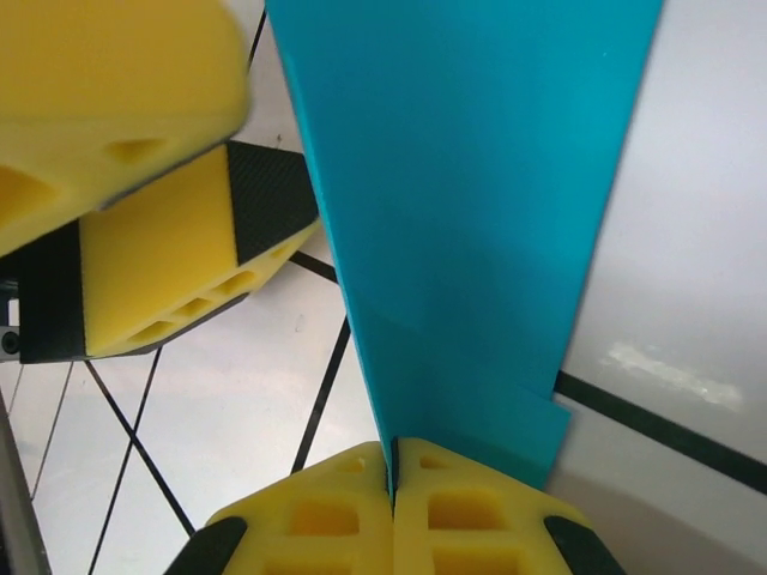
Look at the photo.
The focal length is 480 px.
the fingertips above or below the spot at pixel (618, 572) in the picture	Above.
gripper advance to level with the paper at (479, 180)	1.8 cm.
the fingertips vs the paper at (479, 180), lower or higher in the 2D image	Lower.
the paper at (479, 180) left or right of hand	Right.
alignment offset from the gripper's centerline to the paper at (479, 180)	Right 1.5 cm, then up 5.2 cm.
